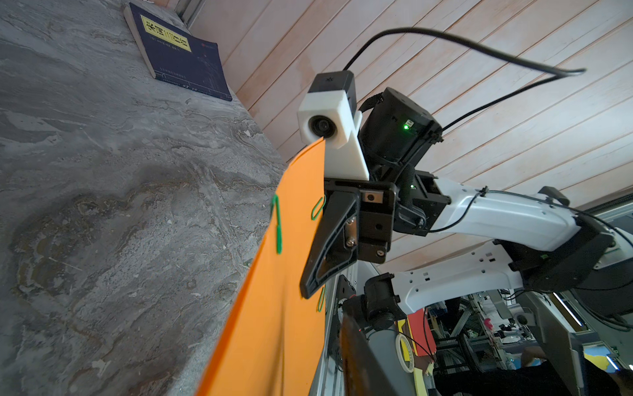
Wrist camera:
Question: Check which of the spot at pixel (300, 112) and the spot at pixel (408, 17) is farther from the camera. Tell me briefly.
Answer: I'd go with the spot at pixel (408, 17).

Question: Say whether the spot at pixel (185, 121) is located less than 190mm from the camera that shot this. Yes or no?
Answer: no

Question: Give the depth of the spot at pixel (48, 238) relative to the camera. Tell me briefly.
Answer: 205mm or so.

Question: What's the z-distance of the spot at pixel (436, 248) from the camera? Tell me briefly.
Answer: Roughly 714mm.

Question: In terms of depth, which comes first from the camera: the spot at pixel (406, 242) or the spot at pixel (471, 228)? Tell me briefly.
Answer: Should be the spot at pixel (471, 228).

